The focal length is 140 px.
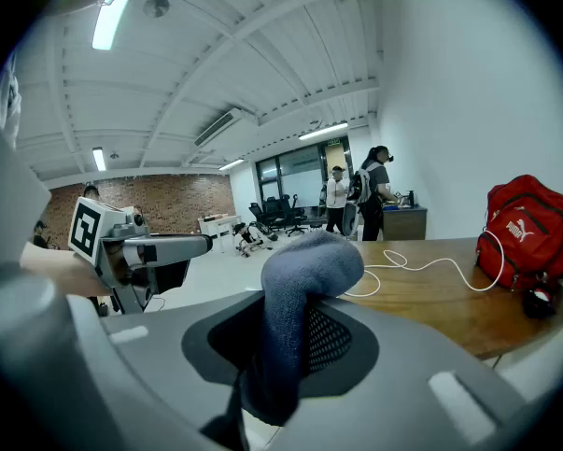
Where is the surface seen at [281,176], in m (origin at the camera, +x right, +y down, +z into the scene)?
(-0.004, -1.715, 4.827)

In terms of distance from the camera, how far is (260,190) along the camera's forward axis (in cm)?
535.7

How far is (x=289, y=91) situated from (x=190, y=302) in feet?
12.056

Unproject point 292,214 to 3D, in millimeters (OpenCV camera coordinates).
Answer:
(294, -295, 3684)

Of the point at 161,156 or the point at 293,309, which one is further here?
the point at 161,156

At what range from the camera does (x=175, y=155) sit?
10.682 ft

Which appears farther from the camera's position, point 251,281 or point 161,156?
point 161,156

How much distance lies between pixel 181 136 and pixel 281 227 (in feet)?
11.975

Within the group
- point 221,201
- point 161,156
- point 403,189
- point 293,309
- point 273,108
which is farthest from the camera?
point 221,201

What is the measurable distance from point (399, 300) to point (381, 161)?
1.783m

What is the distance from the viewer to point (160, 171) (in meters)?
3.435

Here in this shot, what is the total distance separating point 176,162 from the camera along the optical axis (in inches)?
145.23

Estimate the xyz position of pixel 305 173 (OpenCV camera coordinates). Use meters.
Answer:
(0.779, -1.689, 4.354)

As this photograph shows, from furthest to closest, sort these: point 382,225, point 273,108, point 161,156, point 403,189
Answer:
point 161,156 > point 273,108 > point 403,189 > point 382,225

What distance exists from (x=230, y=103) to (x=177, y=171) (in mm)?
3134

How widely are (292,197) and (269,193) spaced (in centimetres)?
97.2

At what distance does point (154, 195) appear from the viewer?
3354 millimetres

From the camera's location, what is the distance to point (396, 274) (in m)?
0.348

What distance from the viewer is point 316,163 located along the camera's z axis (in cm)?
411.6

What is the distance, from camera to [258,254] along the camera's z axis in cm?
270.4

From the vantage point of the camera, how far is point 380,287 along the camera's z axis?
32.5cm

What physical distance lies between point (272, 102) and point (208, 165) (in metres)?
3.341
